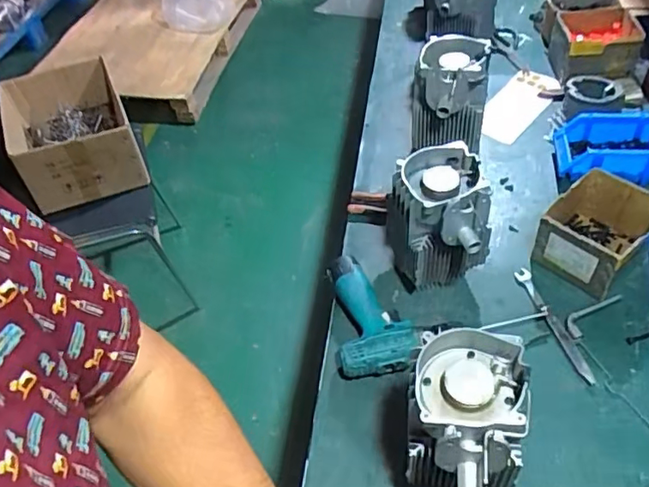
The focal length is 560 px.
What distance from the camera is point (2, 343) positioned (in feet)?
0.827

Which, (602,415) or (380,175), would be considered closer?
(602,415)

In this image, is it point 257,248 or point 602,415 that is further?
point 257,248

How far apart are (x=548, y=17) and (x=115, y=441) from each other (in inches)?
56.19

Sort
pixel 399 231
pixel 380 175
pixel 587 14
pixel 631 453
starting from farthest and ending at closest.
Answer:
1. pixel 587 14
2. pixel 380 175
3. pixel 399 231
4. pixel 631 453

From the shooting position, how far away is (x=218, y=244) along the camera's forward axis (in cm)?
199.6

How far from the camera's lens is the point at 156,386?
0.383 metres

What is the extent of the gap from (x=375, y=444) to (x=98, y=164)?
106.9 centimetres

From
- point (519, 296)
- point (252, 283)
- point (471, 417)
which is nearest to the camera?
point (471, 417)

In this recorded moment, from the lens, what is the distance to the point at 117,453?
386 mm

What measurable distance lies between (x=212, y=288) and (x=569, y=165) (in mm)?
1222

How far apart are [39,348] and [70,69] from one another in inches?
59.69

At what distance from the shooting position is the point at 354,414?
2.581 feet

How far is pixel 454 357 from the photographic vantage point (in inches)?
24.53

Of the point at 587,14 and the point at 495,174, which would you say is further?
the point at 587,14

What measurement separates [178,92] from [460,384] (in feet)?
6.695

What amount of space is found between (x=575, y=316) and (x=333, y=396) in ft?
1.256

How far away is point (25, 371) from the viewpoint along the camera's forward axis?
0.265m

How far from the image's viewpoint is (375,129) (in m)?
1.195

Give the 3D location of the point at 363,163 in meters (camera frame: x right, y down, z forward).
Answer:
(0.079, -0.161, 1.128)

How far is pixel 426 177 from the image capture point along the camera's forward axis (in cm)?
83.0

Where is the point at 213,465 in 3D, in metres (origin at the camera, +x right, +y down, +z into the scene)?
(-0.079, 0.158, 0.400)

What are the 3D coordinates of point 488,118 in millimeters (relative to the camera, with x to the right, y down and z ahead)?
(386, -294, 1322)
